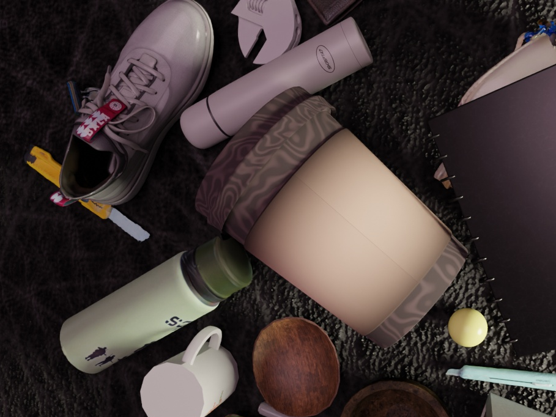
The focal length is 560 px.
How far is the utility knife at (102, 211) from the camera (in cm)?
70.5
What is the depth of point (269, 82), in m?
0.592
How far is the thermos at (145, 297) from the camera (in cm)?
65.3
